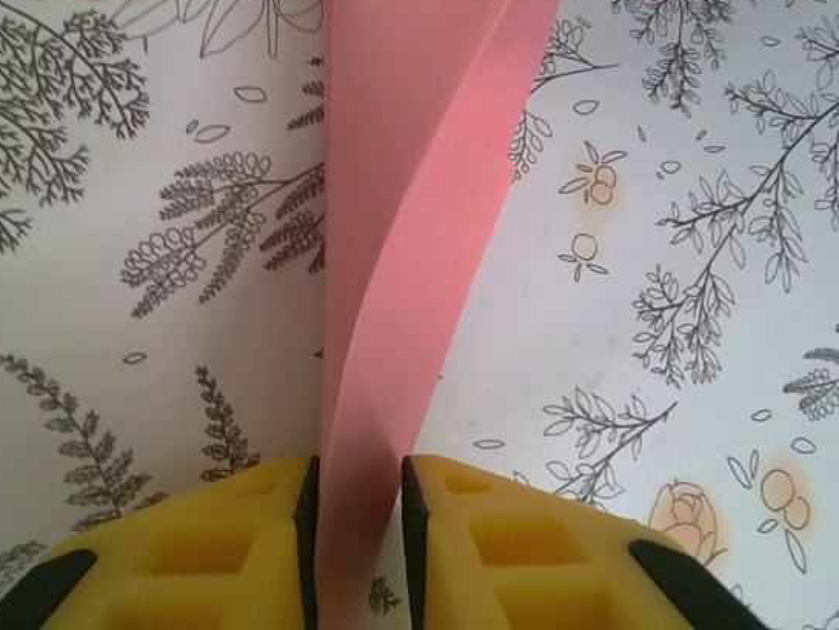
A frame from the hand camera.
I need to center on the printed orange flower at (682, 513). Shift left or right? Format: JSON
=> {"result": "right"}
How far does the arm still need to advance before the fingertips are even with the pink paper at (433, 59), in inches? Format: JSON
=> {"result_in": 0.8}
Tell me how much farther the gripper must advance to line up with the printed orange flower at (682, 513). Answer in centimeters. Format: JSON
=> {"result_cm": 1.3}
